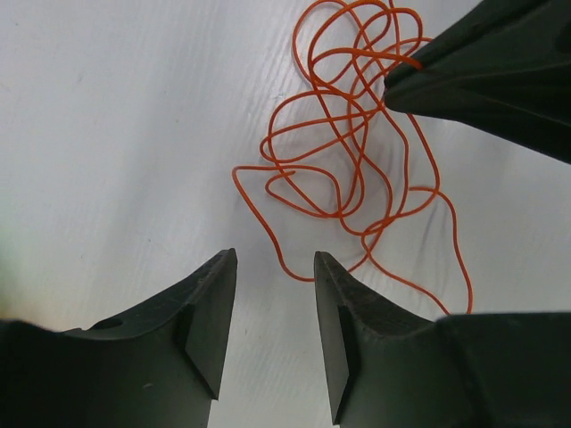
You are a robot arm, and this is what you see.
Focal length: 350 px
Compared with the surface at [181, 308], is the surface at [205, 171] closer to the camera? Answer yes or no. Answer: No.
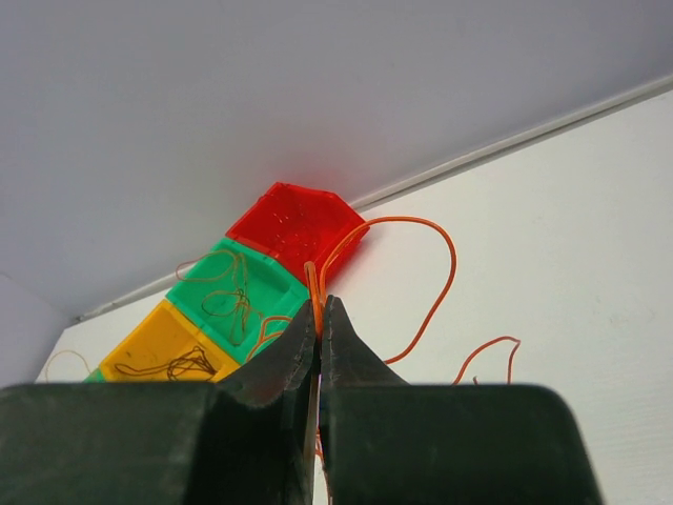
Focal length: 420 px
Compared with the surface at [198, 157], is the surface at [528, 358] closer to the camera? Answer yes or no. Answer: Yes.
